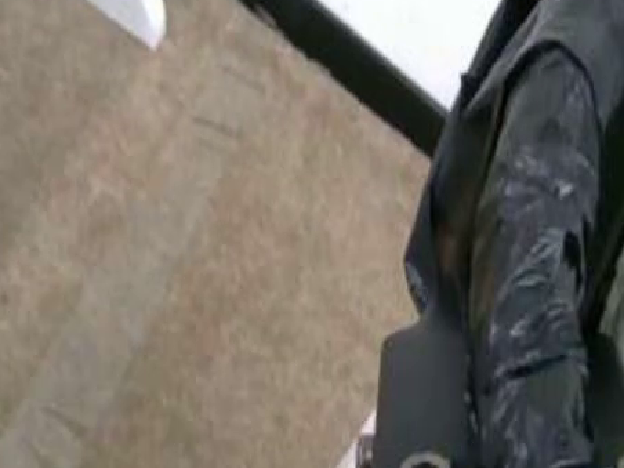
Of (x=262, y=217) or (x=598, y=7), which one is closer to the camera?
(x=598, y=7)

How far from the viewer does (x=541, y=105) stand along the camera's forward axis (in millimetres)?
123

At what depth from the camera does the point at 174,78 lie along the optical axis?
2.178ft

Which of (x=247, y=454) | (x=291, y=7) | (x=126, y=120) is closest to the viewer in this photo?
(x=247, y=454)

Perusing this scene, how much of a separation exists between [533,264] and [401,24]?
0.63m

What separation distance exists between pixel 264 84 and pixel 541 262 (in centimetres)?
61.7

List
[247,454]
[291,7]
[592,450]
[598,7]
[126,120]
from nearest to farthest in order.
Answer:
1. [592,450]
2. [598,7]
3. [247,454]
4. [126,120]
5. [291,7]

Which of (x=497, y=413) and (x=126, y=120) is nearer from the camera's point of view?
(x=497, y=413)

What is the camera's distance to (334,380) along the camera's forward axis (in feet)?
1.94

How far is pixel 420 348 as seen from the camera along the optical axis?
0.13 m

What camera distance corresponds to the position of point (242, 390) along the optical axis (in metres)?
0.55

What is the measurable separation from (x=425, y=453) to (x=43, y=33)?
0.59 meters

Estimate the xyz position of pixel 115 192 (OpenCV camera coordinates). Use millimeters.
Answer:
(-155, -23, 584)

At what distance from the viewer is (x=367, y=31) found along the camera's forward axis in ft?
2.39

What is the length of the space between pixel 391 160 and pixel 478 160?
0.61m

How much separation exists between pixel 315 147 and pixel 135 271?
8.67 inches

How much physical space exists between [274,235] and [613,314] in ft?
1.65

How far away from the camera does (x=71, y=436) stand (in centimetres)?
48.3

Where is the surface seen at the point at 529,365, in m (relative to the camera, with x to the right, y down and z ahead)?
(0.035, 0.016, 0.104)

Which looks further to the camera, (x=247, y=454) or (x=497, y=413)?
(x=247, y=454)

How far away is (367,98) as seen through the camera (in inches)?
29.95

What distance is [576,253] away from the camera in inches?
4.40

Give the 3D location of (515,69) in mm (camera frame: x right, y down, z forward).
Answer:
(40, -24, 129)
